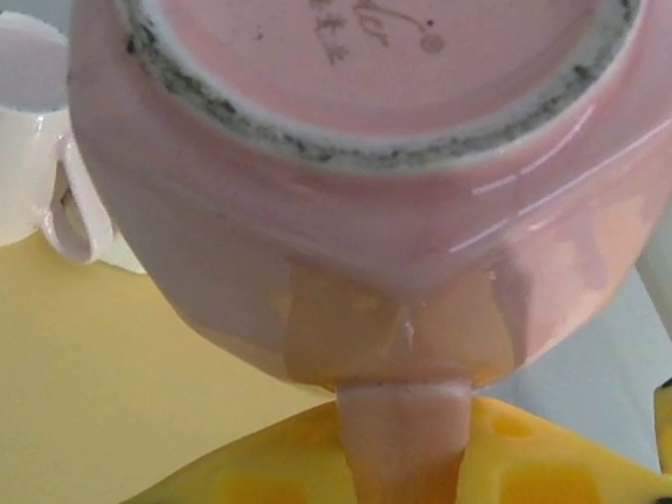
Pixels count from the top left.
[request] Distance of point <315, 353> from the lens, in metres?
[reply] 0.071 m.
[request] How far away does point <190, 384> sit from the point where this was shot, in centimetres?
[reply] 36.2 cm.
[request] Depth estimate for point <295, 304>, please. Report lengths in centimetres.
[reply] 6.5 cm.
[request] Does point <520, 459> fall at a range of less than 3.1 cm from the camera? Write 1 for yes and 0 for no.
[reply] 0
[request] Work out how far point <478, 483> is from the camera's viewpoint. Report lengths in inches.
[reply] 2.7 in.
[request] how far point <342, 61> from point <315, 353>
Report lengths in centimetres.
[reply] 3.2 cm.
